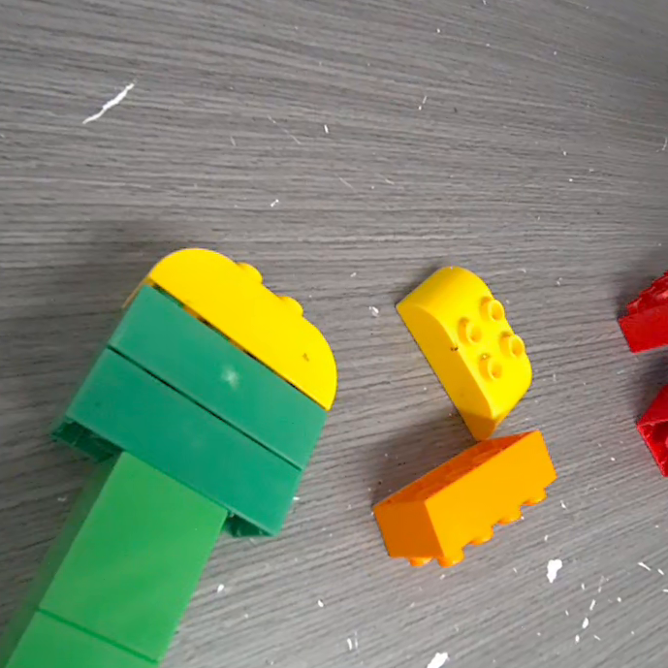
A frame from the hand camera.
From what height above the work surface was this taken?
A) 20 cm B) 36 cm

A

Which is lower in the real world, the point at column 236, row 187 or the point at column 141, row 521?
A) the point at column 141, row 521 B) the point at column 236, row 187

B

